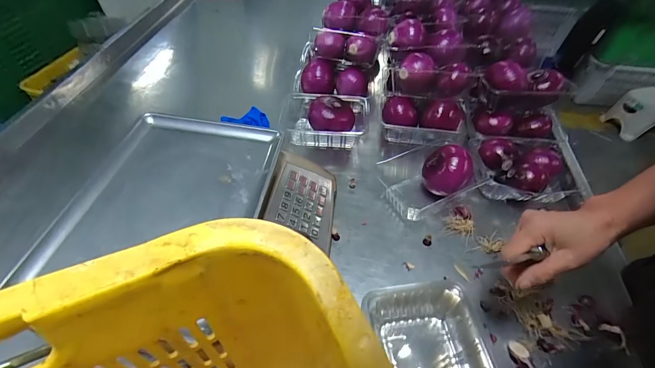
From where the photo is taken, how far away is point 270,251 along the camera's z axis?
197mm

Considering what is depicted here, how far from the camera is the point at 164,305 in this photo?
21.3 cm

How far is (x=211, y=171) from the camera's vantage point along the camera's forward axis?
0.50 meters

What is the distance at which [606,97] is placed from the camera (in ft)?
6.52

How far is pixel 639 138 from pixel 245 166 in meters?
2.40

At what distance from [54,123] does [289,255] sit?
2.433 feet

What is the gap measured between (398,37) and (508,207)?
1.352 ft

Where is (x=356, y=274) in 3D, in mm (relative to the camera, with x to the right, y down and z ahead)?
(44, 137, 510)

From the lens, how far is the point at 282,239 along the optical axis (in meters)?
0.20

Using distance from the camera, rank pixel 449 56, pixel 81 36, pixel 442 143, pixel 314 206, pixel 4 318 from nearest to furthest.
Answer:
pixel 4 318 → pixel 314 206 → pixel 442 143 → pixel 449 56 → pixel 81 36

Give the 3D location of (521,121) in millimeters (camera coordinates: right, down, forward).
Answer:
(389, -126, 676)

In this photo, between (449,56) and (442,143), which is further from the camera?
(449,56)

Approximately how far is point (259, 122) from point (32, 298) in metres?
0.58

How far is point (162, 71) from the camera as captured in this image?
83.7 centimetres

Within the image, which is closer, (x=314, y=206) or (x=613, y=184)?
(x=314, y=206)

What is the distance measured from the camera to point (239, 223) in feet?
0.68

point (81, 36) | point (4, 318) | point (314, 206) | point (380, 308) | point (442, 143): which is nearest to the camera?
point (4, 318)

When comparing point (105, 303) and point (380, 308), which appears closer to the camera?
point (105, 303)

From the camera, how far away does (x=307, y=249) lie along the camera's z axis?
197mm

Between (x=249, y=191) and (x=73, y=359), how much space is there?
295mm

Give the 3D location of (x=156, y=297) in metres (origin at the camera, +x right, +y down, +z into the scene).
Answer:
(-0.103, 0.068, 0.203)

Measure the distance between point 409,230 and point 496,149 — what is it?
0.22 meters

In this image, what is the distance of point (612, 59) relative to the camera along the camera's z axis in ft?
6.27
